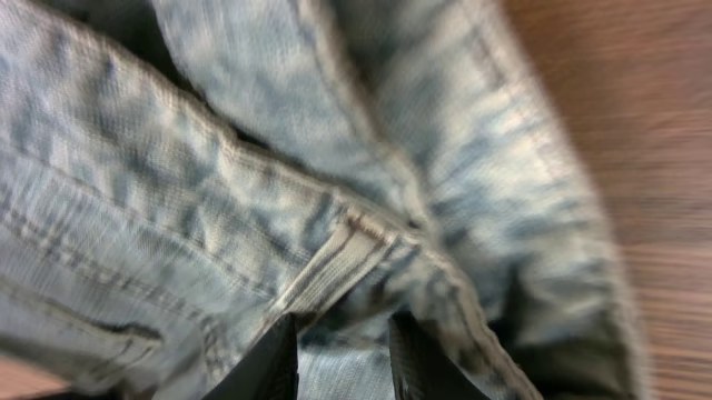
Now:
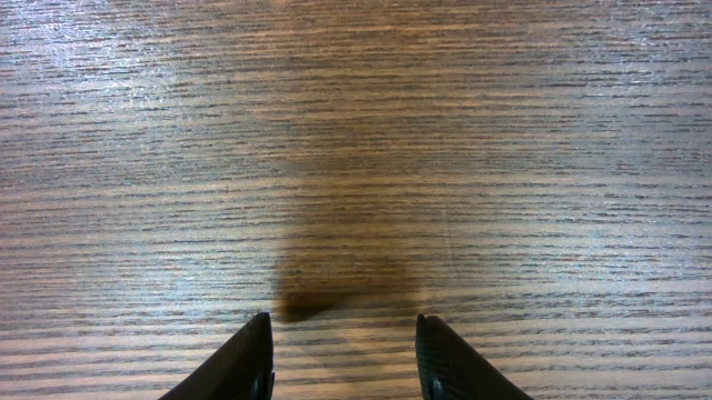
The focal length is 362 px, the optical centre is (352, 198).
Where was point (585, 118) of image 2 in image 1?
out of view
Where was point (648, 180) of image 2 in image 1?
out of view
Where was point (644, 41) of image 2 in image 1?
out of view
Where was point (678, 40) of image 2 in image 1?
out of view
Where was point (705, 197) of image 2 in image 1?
out of view
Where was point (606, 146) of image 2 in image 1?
out of view
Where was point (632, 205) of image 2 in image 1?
out of view
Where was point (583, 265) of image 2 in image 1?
out of view
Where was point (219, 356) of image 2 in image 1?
on the gripper
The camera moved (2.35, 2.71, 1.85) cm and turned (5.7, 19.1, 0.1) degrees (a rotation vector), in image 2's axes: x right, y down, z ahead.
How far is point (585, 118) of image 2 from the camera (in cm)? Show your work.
In image 1: out of view, so can't triangulate
Estimated depth ≈ 8.2 cm
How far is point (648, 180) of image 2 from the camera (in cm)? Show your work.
In image 1: out of view, so can't triangulate
Estimated depth ≈ 8.6 cm
